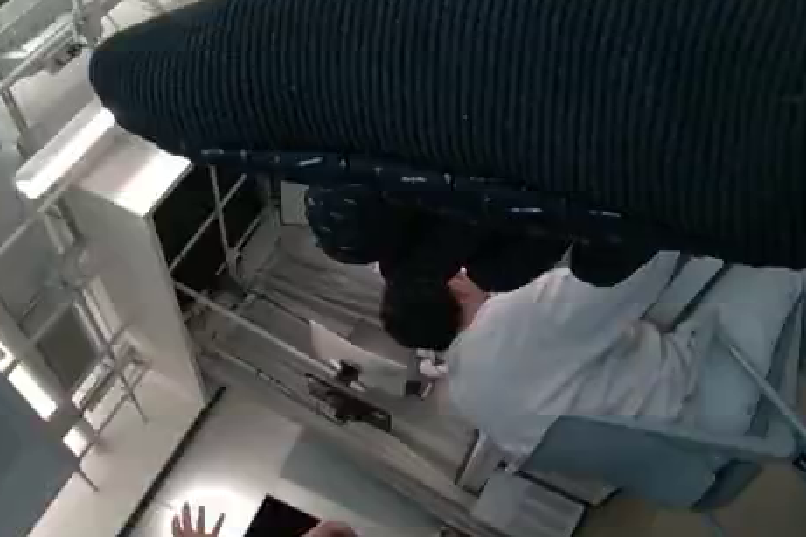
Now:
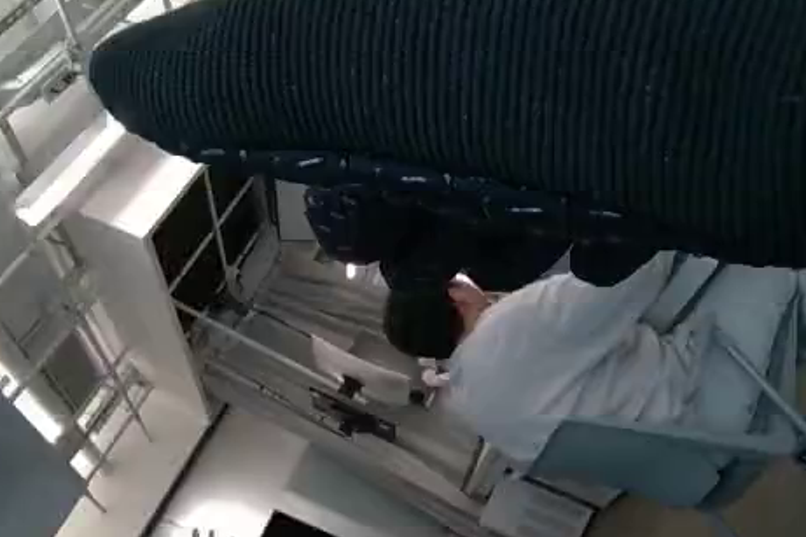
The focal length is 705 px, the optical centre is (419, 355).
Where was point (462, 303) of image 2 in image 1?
[461, 294]
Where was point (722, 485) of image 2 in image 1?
[718, 486]
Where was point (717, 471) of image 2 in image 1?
[713, 472]
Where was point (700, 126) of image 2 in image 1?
on the gripper
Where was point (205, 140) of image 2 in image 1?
on the gripper
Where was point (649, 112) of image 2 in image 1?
on the gripper
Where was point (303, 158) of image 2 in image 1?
on the gripper
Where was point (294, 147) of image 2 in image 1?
on the gripper
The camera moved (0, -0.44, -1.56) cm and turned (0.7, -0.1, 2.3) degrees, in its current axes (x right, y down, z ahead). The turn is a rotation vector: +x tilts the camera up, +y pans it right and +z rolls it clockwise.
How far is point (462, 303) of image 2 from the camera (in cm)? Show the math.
Match in image 1: (461, 294)
Lens distortion: small
Corrected for the turn = (461, 294) rotated by (-0.7, 0.1, -2.3) degrees = (460, 301)
Parallax in x = 460 - 462 = -2 px, too small to triangulate
Depth ~ 136.2 cm
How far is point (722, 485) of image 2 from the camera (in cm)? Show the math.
Match in image 1: (718, 486)
Lens distortion: small
Corrected for the turn = (718, 486) rotated by (-0.7, 0.1, -2.3) degrees = (725, 483)
Parallax in x = 725 - 722 = 3 px, too small to triangulate
Depth ~ 124.7 cm
